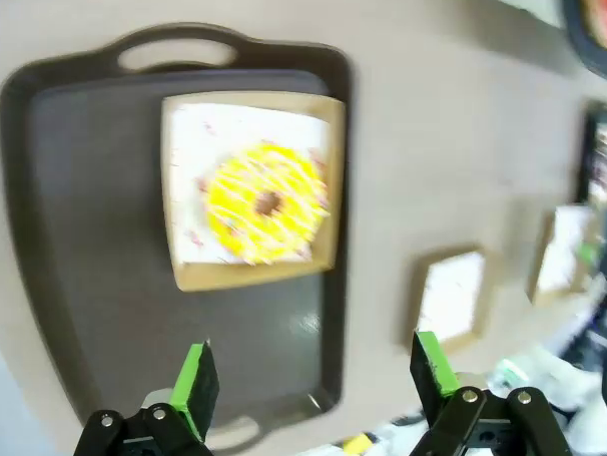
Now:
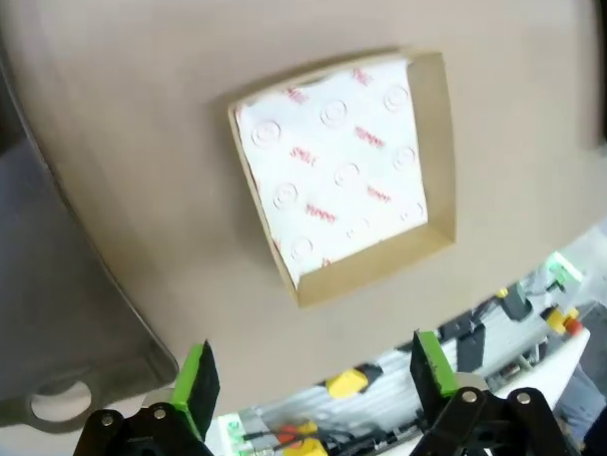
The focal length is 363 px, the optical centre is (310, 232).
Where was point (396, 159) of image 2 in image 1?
[462, 295]
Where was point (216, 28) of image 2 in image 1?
[421, 221]
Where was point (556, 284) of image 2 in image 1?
[504, 383]
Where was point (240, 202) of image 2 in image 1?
[399, 308]
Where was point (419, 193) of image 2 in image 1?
[465, 313]
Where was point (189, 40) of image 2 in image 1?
[410, 224]
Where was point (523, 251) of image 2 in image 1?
[500, 350]
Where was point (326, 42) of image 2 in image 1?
[455, 236]
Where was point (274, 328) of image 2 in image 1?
[382, 383]
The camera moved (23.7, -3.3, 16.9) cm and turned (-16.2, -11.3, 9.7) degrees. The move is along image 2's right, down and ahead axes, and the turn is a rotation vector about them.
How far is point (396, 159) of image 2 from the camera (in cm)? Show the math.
Same point in image 1: (462, 295)
Lens distortion: too large to triangulate
Estimated depth ≈ 24.8 cm
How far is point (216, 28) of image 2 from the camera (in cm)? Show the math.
Same point in image 1: (421, 221)
Lens distortion: too large to triangulate
Estimated depth ≈ 17.4 cm
